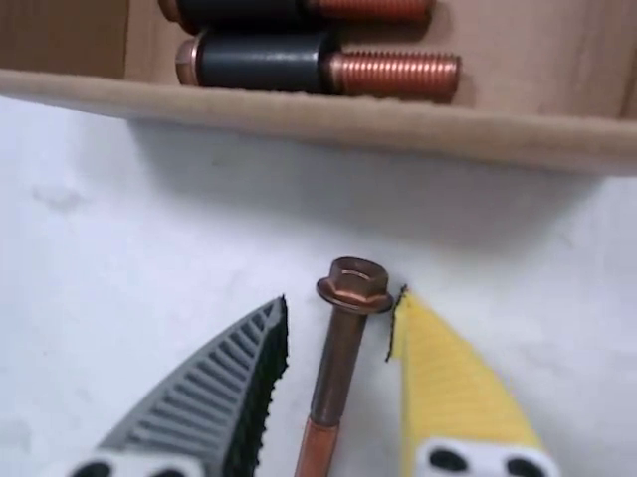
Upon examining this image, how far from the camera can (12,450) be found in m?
0.21

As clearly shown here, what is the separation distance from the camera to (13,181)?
18.9 centimetres

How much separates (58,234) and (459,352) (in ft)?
0.53

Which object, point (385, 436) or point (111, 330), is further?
point (111, 330)

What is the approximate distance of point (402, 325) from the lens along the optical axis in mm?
110

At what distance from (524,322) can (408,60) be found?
7.1 cm

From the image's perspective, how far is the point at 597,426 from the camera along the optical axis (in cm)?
10.7

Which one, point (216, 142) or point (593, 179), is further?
point (216, 142)

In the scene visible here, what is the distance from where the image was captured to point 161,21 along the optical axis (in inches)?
5.79

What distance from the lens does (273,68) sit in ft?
0.39

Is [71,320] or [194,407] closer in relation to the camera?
[194,407]

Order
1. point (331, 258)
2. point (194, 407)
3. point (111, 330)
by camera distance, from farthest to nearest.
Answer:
point (111, 330) > point (331, 258) > point (194, 407)

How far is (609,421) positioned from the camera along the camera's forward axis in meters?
0.11

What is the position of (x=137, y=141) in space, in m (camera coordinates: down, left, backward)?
(-0.035, 0.064, -0.159)

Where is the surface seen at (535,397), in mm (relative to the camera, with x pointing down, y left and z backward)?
(39, -54, -112)

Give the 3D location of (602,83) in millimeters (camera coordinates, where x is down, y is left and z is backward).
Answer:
(-36, -65, -102)

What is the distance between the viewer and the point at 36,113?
0.18m

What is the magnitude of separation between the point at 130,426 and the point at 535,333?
9.3 cm

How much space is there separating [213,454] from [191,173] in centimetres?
9.8

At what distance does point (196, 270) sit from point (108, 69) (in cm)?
6.9

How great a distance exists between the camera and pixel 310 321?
0.14m

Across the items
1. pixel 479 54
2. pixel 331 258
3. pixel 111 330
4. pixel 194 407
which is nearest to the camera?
pixel 194 407

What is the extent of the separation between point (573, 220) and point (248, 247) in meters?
0.09
